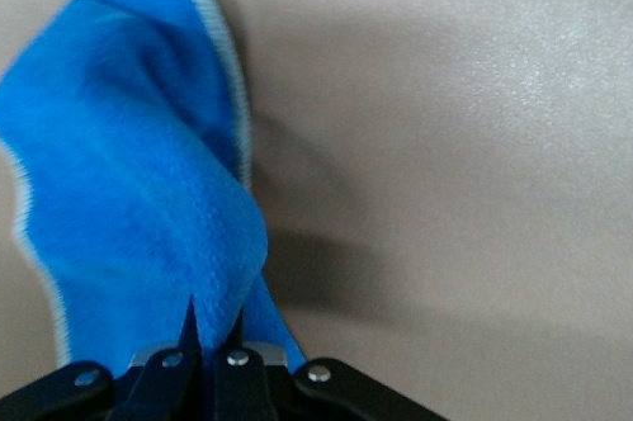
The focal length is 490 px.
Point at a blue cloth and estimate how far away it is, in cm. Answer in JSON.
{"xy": [118, 118], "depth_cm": 14.1}
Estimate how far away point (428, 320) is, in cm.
16.6
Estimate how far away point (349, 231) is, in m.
0.168
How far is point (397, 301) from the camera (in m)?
0.168
